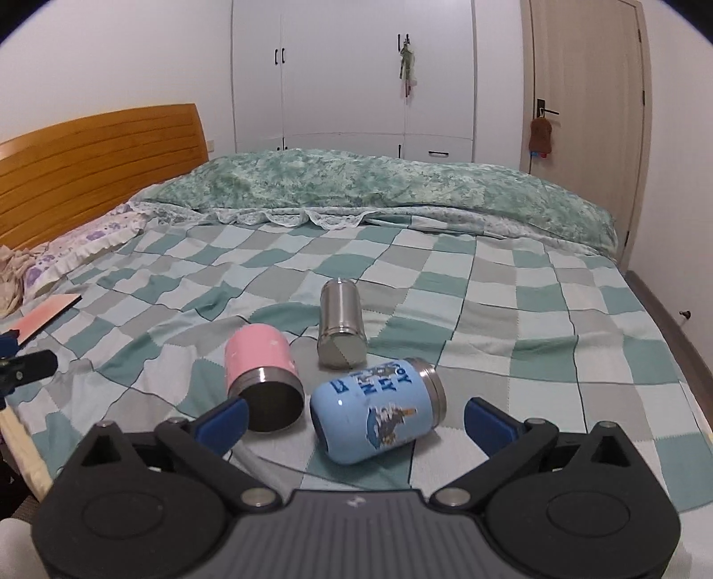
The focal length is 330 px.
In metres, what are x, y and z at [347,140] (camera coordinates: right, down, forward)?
(-0.073, -1.188, 1.938)

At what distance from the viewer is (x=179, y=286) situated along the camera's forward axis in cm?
63.9

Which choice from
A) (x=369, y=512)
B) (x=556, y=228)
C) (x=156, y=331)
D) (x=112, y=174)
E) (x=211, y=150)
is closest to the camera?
(x=369, y=512)

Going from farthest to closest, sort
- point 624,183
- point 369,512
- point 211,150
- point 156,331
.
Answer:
point 211,150 → point 624,183 → point 156,331 → point 369,512

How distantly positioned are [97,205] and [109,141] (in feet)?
1.126

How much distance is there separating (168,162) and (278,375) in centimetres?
185.1

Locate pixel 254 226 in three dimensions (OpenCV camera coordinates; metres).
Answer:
(-0.310, -0.284, 0.924)

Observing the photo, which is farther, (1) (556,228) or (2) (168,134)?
(2) (168,134)

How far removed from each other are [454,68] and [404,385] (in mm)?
2044

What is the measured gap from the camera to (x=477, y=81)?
149.0cm

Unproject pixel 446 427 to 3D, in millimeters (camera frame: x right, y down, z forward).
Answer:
(94, 113, 334)

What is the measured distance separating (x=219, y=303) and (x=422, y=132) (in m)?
1.778

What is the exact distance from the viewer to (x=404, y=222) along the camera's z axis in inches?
34.30

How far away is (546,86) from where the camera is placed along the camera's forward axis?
135.1cm

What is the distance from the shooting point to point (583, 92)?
127.2 cm

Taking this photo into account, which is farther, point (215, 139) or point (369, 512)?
point (215, 139)

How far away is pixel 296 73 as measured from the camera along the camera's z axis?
69.08 inches

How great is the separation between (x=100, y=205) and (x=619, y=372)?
6.188 feet

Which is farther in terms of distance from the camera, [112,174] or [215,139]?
[215,139]

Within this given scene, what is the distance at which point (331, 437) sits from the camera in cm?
27.3

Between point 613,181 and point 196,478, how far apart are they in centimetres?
237.5

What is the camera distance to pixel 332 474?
289mm

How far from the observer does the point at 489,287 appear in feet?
1.972
